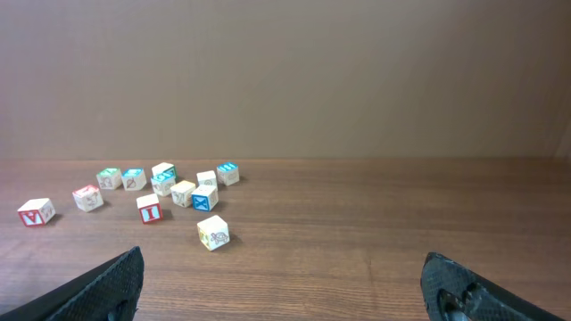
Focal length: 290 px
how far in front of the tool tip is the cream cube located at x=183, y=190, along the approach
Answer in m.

0.332 m

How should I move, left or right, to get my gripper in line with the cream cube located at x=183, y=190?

Left

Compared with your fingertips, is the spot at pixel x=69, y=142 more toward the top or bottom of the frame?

Top

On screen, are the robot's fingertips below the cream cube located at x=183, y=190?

Yes

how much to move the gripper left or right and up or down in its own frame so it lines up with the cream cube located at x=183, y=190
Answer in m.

0.163 m left; 0.168 m down

